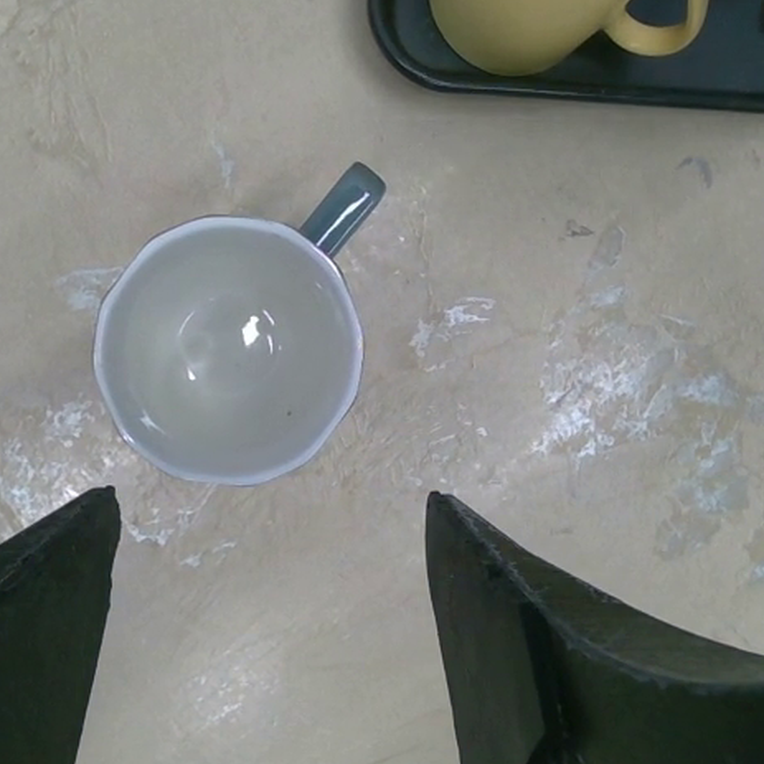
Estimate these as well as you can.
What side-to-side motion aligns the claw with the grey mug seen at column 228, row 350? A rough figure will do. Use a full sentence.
Lining my fingers up with the grey mug seen at column 228, row 350 takes a sideways move of 2 centimeters left.
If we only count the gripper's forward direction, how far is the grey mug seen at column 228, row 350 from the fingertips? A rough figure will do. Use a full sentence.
Along where the gripper points, the separation between its tips and the grey mug seen at column 228, row 350 is 11 centimeters.
